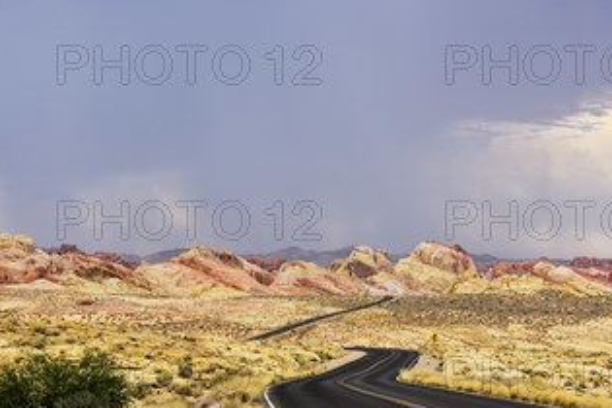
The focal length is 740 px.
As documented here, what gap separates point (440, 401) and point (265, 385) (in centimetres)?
1248

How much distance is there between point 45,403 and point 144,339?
34.3 metres

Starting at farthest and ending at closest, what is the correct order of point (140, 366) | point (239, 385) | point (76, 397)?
point (140, 366) > point (239, 385) > point (76, 397)

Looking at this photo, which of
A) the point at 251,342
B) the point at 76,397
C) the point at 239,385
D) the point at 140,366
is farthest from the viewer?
the point at 251,342

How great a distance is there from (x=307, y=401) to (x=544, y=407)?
833 centimetres

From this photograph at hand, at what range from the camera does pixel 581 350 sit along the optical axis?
74350 millimetres

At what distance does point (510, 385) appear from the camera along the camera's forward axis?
3582cm

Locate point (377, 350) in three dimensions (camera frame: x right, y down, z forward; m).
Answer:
(7.32, 15.13, 76.05)

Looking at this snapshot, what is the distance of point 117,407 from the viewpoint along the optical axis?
28.0m

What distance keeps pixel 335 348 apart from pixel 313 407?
2080 inches

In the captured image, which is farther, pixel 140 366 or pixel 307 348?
pixel 307 348

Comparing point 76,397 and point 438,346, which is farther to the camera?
point 438,346

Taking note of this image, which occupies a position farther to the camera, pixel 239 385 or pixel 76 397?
pixel 239 385

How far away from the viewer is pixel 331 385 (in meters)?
36.3

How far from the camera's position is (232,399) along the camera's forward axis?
27.1 m

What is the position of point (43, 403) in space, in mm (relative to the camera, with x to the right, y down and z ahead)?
(-9818, 7457, 26665)

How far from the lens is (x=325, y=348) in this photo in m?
76.3

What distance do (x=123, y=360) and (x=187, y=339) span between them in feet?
62.5

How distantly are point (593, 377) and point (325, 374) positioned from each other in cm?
1638

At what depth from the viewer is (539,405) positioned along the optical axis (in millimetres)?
26763

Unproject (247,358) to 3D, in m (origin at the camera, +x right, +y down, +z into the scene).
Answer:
(-4.62, 12.27, 57.88)

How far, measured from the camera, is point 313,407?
25.3 metres

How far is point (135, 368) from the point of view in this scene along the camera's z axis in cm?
4333
